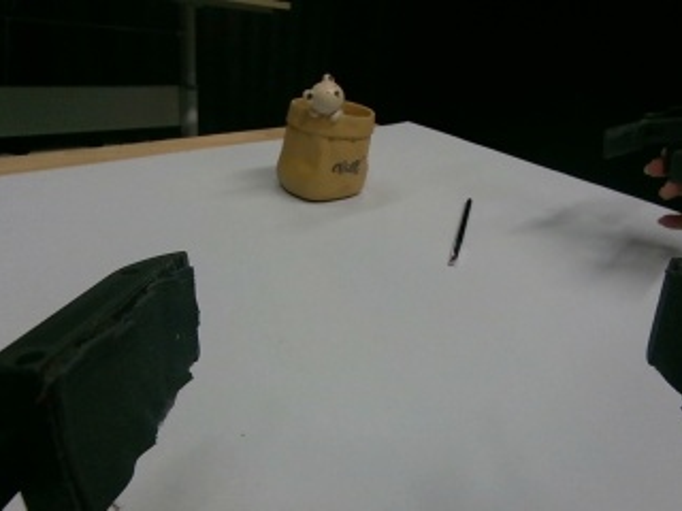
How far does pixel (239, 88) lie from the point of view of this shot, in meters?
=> Roughly 1.736m.
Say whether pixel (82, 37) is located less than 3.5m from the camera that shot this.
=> Yep.
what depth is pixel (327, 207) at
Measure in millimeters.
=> Depth: 413mm.
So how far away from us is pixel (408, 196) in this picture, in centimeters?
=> Depth: 46.4cm.
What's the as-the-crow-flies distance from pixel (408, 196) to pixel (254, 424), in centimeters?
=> The distance is about 31.3cm.
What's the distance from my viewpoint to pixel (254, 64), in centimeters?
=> 171.5cm or so.
